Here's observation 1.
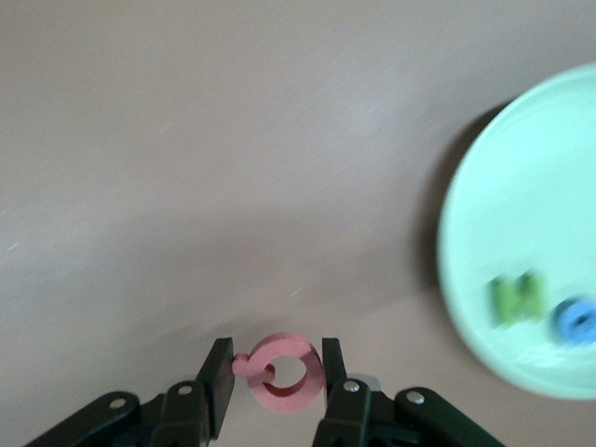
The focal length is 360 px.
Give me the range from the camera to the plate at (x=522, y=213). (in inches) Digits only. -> 9.1
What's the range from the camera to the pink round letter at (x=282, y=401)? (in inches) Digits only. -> 6.0
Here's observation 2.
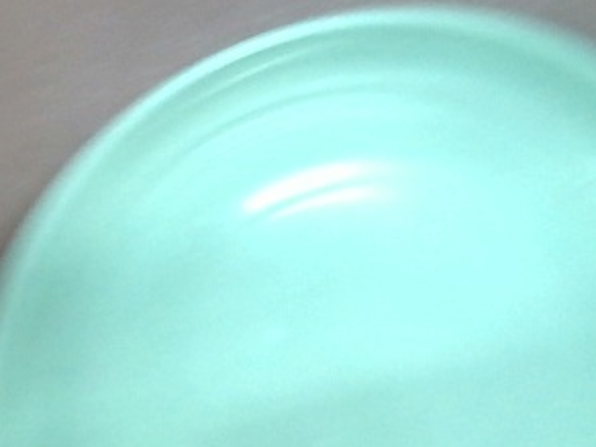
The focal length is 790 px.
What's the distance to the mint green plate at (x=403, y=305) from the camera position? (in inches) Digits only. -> 8.3
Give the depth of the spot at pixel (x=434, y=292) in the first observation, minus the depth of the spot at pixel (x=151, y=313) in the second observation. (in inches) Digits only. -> 1.5
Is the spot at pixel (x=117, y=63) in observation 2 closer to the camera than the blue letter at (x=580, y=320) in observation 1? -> Yes.
